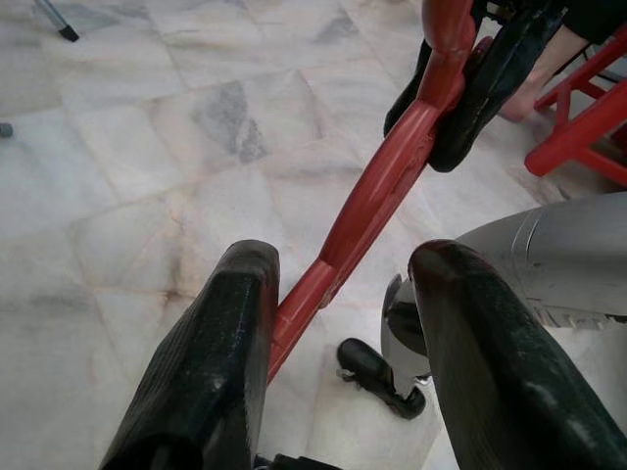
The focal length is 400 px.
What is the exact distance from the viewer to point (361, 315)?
0.813 meters

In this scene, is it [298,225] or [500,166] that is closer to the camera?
[298,225]

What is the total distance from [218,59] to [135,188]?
439 mm

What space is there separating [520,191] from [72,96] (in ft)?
3.868

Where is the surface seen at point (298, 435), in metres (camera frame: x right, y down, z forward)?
(-0.031, 0.344, 0.687)

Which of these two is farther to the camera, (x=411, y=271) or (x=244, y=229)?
(x=244, y=229)

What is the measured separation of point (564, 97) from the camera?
1.215m

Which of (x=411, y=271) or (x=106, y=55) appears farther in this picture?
(x=106, y=55)

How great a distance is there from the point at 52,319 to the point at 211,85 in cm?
64.0

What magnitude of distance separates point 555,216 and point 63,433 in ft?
2.426

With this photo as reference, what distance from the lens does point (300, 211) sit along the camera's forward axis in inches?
35.44

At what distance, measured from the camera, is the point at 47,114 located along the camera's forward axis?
0.875 meters

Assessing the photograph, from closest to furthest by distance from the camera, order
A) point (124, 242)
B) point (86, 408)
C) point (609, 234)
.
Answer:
point (609, 234)
point (86, 408)
point (124, 242)

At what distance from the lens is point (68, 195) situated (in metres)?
0.807

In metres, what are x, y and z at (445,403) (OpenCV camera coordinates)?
(0.026, 0.034, 0.081)

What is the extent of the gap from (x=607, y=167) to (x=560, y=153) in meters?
0.136

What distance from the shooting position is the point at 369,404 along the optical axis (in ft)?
2.436

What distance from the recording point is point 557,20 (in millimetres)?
139

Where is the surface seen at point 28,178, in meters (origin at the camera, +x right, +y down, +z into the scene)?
(-0.588, -0.119, 0.810)

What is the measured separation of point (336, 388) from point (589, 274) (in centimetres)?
56.0

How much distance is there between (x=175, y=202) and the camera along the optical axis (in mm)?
844

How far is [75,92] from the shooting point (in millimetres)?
909

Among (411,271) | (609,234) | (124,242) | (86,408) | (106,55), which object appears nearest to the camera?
(411,271)
